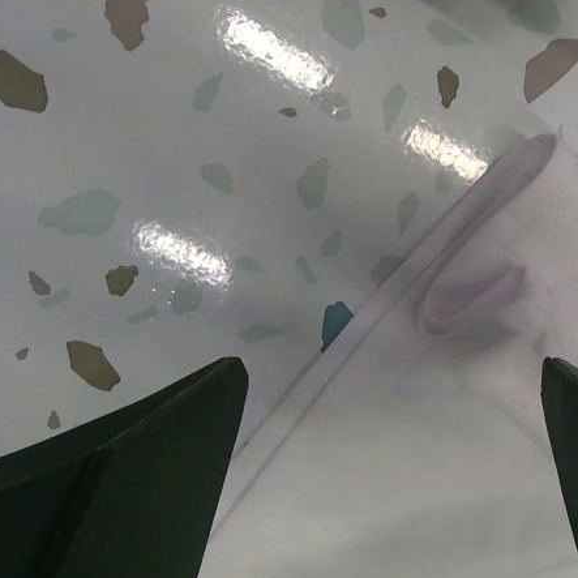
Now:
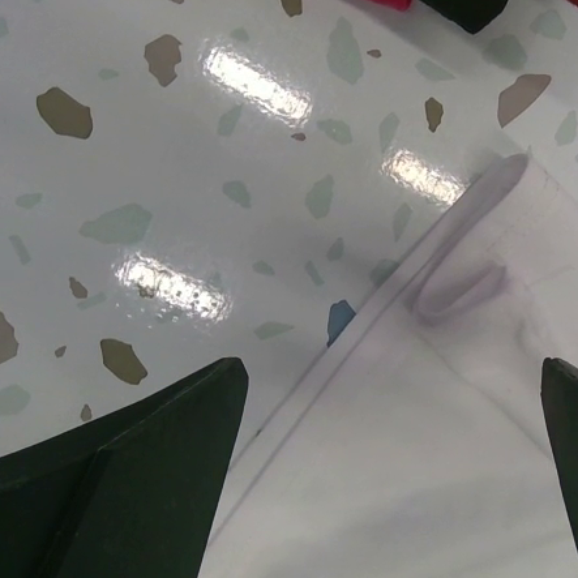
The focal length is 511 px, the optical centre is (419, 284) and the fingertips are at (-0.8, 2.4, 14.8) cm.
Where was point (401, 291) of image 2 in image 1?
[405, 292]
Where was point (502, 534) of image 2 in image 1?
[514, 557]
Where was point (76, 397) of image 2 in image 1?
[42, 403]
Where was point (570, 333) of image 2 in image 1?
out of view
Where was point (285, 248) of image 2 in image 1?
[273, 242]
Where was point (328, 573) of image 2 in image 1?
out of view
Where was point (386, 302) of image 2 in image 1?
[388, 304]
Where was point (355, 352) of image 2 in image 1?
[352, 360]
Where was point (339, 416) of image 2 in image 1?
[334, 429]
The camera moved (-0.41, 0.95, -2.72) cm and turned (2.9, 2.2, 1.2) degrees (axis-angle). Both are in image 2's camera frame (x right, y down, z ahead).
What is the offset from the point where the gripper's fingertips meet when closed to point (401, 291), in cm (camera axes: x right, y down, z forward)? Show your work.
Match in image 1: (405, 292)
Lens distortion: small
Corrected for the turn = (405, 292) rotated by (-2.9, -2.2, -1.2) degrees = (386, 318)
Shift in y = 318 - 291 = 27 px
Pixels from centre = 318 - 284 = 34 px
Depth = (focal length × move down - pixels from centre × move ahead) / shift = (511 × 0.95 - 34 × (-2.72)) / 27 = (485.45 - (-92.48)) / 27 = 577.93 / 27 = 21.4 cm
Right of the camera = (x - centre x) × depth / focal length = (401 - 419) × 21.4 / 511 = -0.8 cm
Down from the camera = (y - centre y) × depth / focal length = (291 - 284) × 21.4 / 511 = 0.3 cm
From the fingertips = (right, down, depth) - fingertips = (-0.8, 0.3, 21.4) - (-0.8, 2.4, 14.8) = (0.0, -2.1, 6.6) cm
Would the fingertips close on that exact spot? no
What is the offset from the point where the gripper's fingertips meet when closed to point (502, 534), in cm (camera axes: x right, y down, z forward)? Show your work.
Match in image 1: (514, 557)
Lens distortion: small
Corrected for the turn = (514, 557) rotated by (-2.9, -2.2, -1.2) degrees = (502, 587)
Shift in y = 587 - 534 = 53 px
Pixels from centre = 587 - 284 = 303 px
Depth = (focal length × move down - pixels from centre × move ahead) / shift = (511 × 0.95 - 303 × (-2.72)) / 53 = (485.45 - (-824.16)) / 53 = 1309.61 / 53 = 24.7 cm
Right of the camera = (x - centre x) × depth / focal length = (502 - 419) × 24.7 / 511 = 4.0 cm
Down from the camera = (y - centre y) × depth / focal length = (534 - 284) × 24.7 / 511 = 12.1 cm
From the fingertips = (right, down, depth) - fingertips = (4.0, 12.1, 24.7) - (-0.8, 2.4, 14.8) = (4.8, 9.7, 9.9) cm
Would the fingertips close on that exact spot? no
